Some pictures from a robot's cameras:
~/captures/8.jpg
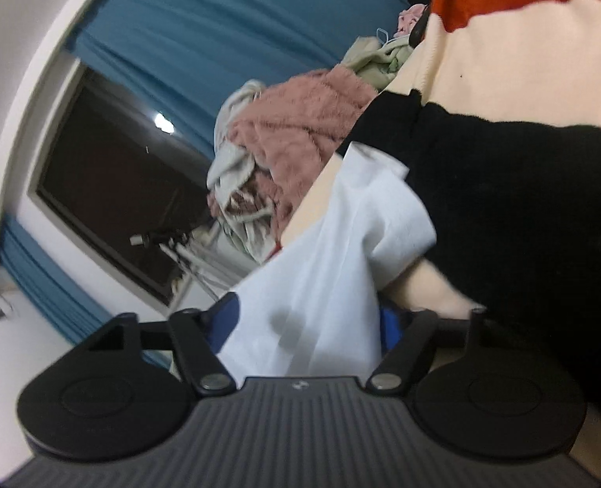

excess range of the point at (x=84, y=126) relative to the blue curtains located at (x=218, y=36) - 25 cm.
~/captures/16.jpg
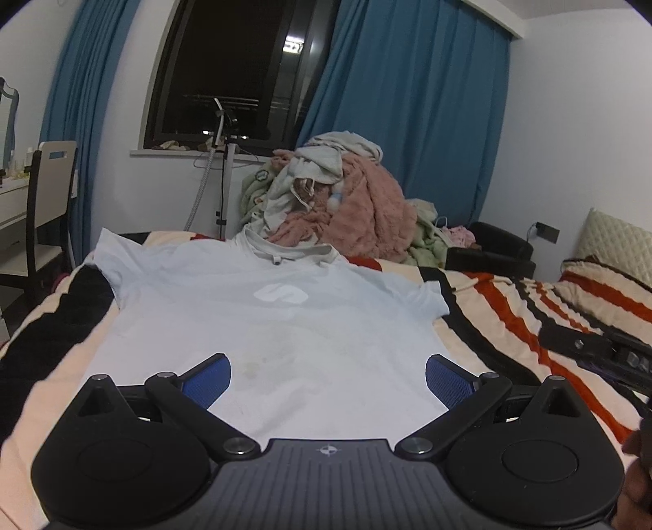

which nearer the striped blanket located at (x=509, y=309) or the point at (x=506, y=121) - The striped blanket located at (x=509, y=309).
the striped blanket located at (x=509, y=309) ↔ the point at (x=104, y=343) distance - 91 cm.
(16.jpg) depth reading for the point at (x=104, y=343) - 31 cm.
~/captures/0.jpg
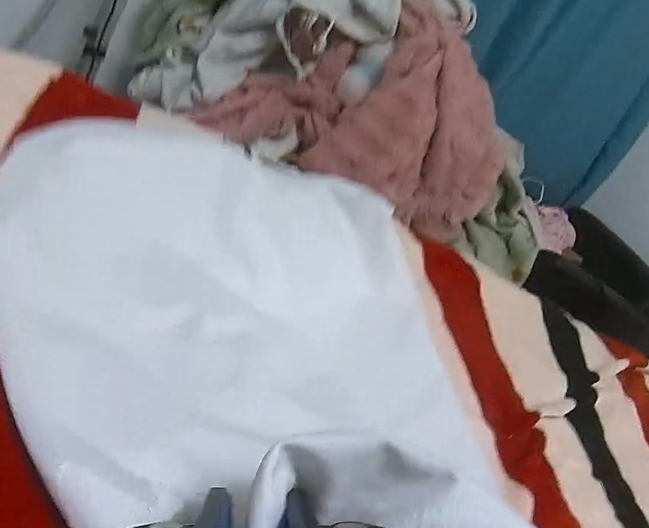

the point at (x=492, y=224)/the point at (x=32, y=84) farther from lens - The point at (x=492, y=224).
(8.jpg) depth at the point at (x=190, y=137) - 132 cm.
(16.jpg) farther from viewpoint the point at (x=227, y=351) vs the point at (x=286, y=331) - The point at (x=286, y=331).
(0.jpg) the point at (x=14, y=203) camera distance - 28 cm.
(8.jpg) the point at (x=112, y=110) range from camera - 145 cm.
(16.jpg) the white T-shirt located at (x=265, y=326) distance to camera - 45 cm.
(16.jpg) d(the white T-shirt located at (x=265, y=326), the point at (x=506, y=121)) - 234 cm.
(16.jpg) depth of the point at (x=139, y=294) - 43 cm.
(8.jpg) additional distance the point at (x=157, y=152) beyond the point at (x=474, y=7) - 139 cm.
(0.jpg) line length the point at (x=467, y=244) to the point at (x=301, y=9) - 67 cm.
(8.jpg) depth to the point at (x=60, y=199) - 155 cm.
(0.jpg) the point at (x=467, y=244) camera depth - 134 cm.
